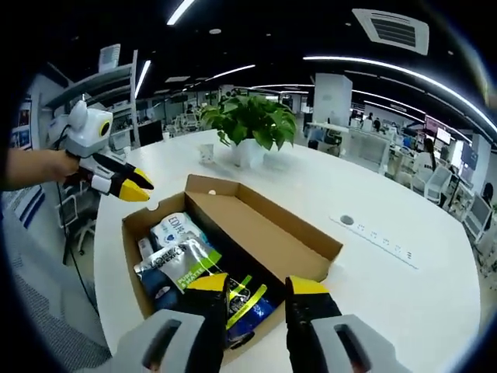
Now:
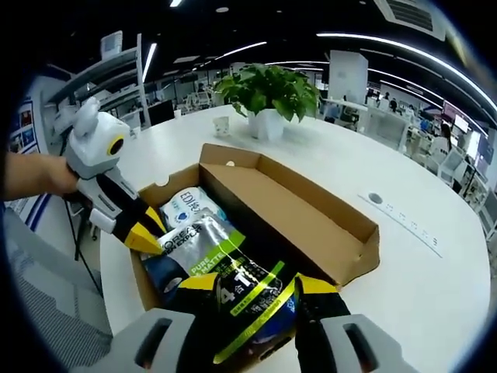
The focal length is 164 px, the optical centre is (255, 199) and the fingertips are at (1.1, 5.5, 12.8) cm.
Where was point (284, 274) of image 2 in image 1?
[252, 285]
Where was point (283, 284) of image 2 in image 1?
[251, 293]
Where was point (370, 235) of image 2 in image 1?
[336, 253]
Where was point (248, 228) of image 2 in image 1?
[223, 248]
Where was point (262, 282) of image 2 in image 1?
[233, 291]
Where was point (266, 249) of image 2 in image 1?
[237, 266]
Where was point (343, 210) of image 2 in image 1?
[311, 232]
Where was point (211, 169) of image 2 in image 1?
[195, 197]
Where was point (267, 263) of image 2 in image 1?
[238, 276]
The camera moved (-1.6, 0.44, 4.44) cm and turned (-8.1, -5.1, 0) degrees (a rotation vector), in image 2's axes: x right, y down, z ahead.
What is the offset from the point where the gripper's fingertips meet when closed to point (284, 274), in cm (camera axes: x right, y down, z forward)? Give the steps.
In image 1: (252, 285)
Lens distortion: too large to triangulate
Depth by eye ≈ 14.5 cm
Right of the camera ≈ 2.8 cm
Down from the camera ≈ 7.3 cm
From the fingertips = (right, down, depth) − fingertips = (2.8, 7.3, 14.5) − (1.1, 5.5, 12.8) = (1.7, 1.8, 1.7) cm
Would the fingertips close on that exact spot? no
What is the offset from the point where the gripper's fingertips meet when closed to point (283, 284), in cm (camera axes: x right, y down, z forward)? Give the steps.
In image 1: (251, 293)
Lens distortion: too large to triangulate
Depth by eye ≈ 13.7 cm
Right of the camera ≈ 2.6 cm
Down from the camera ≈ 8.0 cm
From the fingertips = (right, down, depth) − fingertips = (2.6, 8.0, 13.7) − (1.1, 5.5, 12.8) = (1.5, 2.5, 0.9) cm
Would the fingertips close on that exact spot? no
